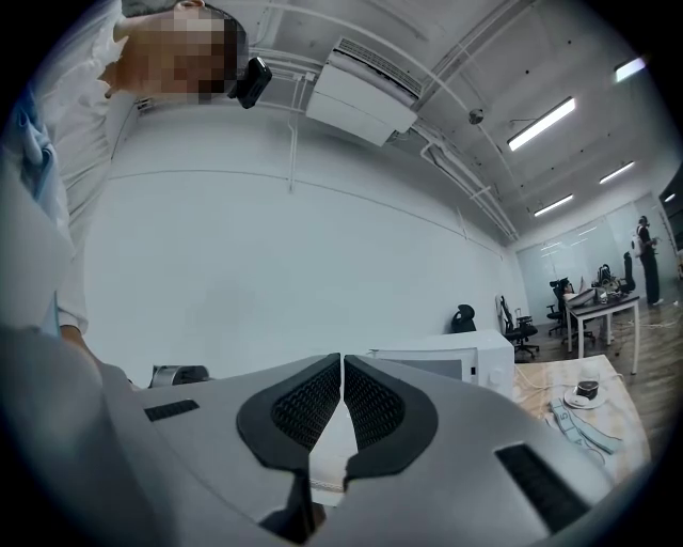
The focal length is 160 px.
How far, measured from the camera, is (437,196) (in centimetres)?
213.1

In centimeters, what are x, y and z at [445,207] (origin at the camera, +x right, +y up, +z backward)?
(159.6, 103.1, -214.8)

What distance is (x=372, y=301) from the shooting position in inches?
42.88

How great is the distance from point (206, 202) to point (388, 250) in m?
1.341

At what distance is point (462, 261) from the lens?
1.935 m

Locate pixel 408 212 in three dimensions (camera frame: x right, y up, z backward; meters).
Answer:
(0.706, 0.669, -1.598)

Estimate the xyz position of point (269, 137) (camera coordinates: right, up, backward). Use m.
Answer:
(-0.628, 1.188, -1.082)

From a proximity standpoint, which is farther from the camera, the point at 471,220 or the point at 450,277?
the point at 471,220

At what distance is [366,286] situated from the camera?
1097 mm

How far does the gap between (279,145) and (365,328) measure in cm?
158.7

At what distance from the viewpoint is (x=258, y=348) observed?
71.7 cm

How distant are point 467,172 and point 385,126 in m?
1.366

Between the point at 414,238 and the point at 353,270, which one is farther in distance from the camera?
the point at 414,238

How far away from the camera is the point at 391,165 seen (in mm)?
1775

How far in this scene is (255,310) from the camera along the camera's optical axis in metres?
0.760

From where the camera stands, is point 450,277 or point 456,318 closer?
point 456,318

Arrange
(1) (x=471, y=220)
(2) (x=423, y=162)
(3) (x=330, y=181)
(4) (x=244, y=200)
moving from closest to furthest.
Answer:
(4) (x=244, y=200), (3) (x=330, y=181), (2) (x=423, y=162), (1) (x=471, y=220)

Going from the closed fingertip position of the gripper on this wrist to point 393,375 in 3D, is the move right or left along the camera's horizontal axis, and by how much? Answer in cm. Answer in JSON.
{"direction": "right", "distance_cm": 3.4}

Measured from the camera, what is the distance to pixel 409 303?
124.4 cm

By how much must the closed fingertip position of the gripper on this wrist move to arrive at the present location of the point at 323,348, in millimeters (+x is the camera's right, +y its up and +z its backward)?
(-95, -365, -757)

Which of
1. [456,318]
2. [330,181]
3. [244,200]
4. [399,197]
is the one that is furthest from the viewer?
[399,197]

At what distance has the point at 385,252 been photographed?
1.268 meters

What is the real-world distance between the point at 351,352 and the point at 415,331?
603mm

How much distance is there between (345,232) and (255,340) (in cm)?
88.5

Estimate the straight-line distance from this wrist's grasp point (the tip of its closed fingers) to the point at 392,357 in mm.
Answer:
468

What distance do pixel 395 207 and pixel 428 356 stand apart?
145.6 cm

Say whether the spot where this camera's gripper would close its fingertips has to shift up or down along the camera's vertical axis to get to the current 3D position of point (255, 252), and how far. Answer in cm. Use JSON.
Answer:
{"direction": "up", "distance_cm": 17.5}
